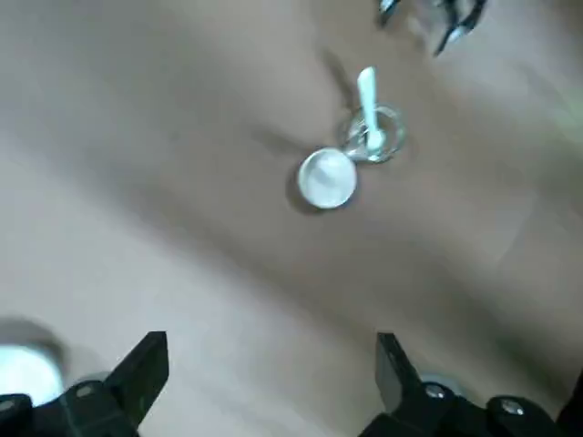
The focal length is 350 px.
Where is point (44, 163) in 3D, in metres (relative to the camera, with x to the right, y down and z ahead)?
(-0.299, -0.072, 0.420)

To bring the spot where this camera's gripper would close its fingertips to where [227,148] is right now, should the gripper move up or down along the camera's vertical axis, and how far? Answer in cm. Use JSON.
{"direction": "up", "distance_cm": 15.3}

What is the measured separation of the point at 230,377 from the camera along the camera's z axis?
1.640 ft

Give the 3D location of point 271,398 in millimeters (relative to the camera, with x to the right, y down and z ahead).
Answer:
(-31, 258, 519)

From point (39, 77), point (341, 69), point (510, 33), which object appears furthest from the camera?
point (510, 33)

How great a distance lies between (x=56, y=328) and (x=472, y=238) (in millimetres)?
636

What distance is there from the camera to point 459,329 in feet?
2.00

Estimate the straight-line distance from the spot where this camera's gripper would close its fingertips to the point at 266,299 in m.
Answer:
0.36

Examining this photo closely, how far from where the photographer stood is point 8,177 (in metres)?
0.41

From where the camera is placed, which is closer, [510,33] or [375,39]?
[375,39]

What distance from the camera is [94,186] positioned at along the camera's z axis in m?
0.44

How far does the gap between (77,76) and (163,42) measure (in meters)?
0.11

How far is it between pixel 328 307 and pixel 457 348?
260mm

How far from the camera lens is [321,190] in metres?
0.51

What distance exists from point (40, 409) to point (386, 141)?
1.711 ft

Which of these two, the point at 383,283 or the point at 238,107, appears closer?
the point at 238,107

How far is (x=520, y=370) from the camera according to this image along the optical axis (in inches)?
25.68

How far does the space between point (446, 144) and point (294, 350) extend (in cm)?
41.2

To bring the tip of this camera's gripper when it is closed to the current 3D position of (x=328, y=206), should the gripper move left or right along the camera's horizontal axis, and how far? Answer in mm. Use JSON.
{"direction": "right", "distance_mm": 59}

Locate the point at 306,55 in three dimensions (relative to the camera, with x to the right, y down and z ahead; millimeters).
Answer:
(19, -242, 507)

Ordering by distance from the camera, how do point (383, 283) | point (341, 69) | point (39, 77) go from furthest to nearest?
point (383, 283) > point (341, 69) > point (39, 77)

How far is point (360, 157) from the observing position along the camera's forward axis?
1.734 ft

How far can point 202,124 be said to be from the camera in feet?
1.55

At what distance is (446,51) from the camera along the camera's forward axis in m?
0.57

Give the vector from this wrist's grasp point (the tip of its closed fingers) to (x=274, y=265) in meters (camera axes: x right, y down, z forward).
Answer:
(-0.018, 0.010, 0.354)

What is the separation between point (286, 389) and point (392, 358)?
1.499 ft

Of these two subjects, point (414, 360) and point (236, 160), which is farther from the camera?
point (414, 360)
